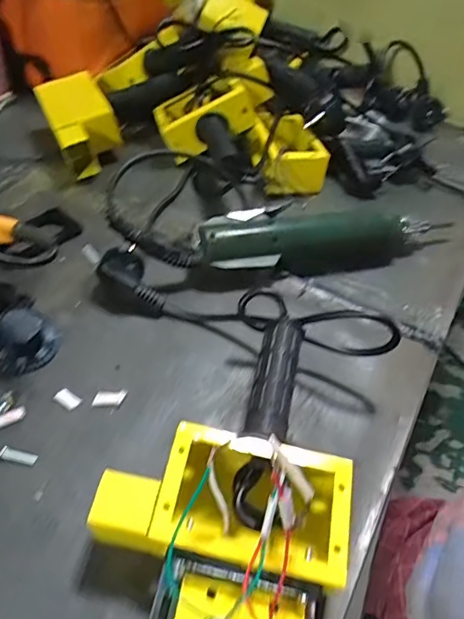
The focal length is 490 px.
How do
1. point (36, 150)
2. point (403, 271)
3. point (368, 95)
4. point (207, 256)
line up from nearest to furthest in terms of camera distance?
point (207, 256) → point (403, 271) → point (36, 150) → point (368, 95)

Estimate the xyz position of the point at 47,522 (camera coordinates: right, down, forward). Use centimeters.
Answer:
(-10.4, 12.0, 27.6)

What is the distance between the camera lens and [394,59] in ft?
2.23

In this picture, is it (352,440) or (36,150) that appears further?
(36,150)

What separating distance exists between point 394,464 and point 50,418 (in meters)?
0.23

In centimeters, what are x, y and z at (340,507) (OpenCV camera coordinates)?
(5.6, 10.2, 25.2)

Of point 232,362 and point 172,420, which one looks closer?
point 172,420

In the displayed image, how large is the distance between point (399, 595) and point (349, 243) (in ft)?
0.91

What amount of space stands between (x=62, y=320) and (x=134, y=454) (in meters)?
0.13

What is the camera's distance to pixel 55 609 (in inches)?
9.68

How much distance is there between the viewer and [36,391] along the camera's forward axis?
13.01 inches

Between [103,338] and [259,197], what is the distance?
0.675 feet

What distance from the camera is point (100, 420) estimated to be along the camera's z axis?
0.32 m

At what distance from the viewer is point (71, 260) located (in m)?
0.43

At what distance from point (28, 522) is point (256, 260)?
9.80 inches

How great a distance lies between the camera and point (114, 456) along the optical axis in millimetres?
310

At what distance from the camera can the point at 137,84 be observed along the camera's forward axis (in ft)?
1.86

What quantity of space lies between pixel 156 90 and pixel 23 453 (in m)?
0.42

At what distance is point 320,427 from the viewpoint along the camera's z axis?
0.33m

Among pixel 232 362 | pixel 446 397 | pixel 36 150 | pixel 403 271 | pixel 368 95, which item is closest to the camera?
pixel 232 362

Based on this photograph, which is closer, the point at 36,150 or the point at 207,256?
the point at 207,256

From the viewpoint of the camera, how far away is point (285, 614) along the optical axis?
230 millimetres

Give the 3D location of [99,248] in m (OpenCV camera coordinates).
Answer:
(-0.118, -0.054, 0.435)
